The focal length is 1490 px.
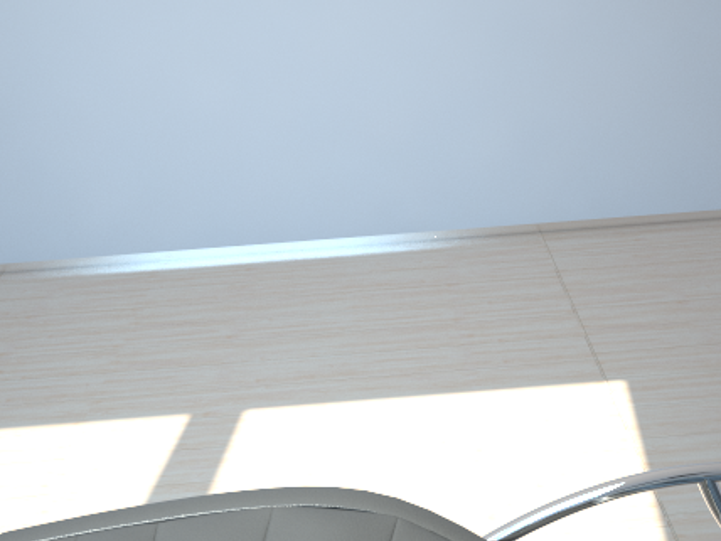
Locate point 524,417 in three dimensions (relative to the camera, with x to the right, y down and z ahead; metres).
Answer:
(0.50, 0.44, 4.55)

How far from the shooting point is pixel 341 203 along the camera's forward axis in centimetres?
658

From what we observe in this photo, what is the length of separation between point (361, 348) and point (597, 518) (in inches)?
63.1

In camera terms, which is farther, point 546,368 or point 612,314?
point 612,314

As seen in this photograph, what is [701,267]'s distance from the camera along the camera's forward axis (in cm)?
590

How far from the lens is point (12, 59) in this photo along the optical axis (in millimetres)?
6417

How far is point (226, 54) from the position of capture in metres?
6.40

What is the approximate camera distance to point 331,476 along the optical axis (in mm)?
4262

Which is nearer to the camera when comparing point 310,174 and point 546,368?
point 546,368

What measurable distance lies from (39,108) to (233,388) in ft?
6.75

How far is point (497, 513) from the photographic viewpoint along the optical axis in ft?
12.9

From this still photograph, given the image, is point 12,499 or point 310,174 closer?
point 12,499

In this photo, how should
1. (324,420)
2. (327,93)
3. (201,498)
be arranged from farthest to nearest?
(327,93)
(324,420)
(201,498)

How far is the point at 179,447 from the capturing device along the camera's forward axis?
4.56 meters

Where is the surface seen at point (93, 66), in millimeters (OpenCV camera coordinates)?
(-1143, -876, 6422)

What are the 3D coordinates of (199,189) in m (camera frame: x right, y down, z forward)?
(-0.70, -0.36, 6.57)

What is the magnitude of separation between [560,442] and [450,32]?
2.54m

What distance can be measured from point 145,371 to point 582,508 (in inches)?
116

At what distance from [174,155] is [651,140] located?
209cm

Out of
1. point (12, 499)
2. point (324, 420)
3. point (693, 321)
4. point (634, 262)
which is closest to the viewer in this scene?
point (12, 499)

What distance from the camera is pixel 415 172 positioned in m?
6.54

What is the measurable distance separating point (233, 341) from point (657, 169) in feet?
7.12

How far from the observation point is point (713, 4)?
20.8ft
